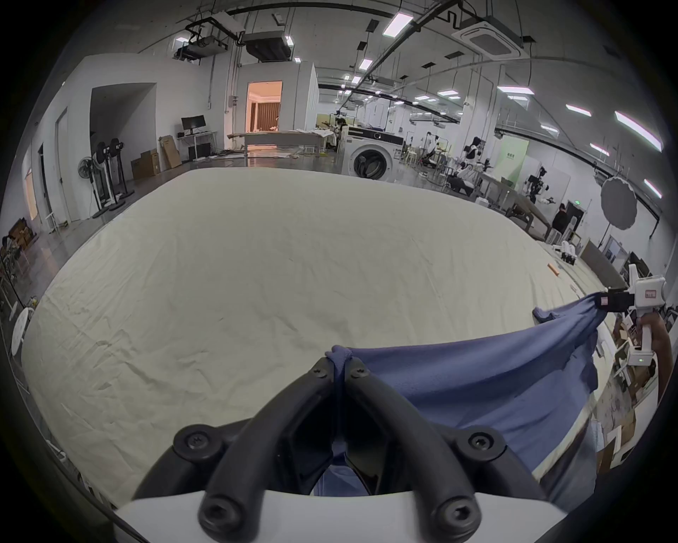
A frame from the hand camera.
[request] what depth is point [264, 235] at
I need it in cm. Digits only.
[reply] 39.2
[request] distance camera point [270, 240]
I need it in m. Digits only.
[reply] 0.381
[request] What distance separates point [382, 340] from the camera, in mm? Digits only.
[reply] 248
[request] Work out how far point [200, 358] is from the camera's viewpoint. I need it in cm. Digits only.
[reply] 18.1
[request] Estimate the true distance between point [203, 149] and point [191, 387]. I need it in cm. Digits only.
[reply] 632.0
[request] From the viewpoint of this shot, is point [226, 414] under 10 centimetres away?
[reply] no
